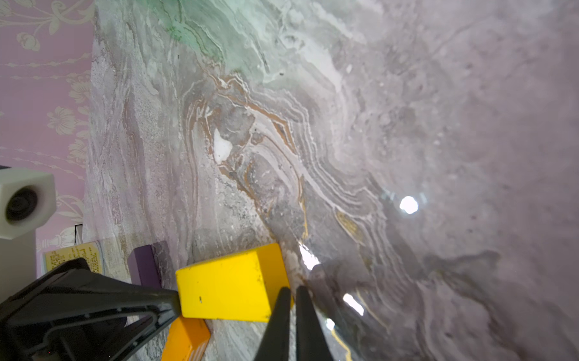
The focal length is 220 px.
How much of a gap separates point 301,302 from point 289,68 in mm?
94

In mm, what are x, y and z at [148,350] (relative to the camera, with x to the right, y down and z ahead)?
(-153, 173, 239)

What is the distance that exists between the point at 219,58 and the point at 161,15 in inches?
3.99

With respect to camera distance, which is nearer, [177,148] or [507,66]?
[507,66]

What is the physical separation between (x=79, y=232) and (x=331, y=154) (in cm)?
68.8

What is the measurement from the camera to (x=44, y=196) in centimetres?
14.0

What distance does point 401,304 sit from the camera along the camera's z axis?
0.08 metres

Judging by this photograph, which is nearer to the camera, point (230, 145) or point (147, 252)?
point (230, 145)

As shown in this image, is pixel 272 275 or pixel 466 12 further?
pixel 272 275

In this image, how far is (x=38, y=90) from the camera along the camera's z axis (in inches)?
14.77

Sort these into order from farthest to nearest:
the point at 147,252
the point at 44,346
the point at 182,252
the point at 147,252 > the point at 182,252 > the point at 44,346

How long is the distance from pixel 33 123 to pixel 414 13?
1.978 feet

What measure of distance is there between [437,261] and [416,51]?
6.3cm

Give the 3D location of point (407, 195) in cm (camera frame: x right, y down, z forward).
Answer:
(4.0, 0.5, 7.3)

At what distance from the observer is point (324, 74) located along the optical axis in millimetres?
90

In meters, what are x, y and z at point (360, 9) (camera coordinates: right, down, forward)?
(0.026, -0.059, 0.079)

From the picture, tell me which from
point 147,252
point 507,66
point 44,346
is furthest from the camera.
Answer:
point 147,252

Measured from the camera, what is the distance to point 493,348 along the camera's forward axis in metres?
0.06

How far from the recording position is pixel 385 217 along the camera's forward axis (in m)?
0.08

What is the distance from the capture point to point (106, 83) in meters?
0.30

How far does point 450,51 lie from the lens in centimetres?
6.3

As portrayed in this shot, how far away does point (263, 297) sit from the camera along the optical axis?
9.5cm

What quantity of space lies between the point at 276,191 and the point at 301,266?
0.116ft
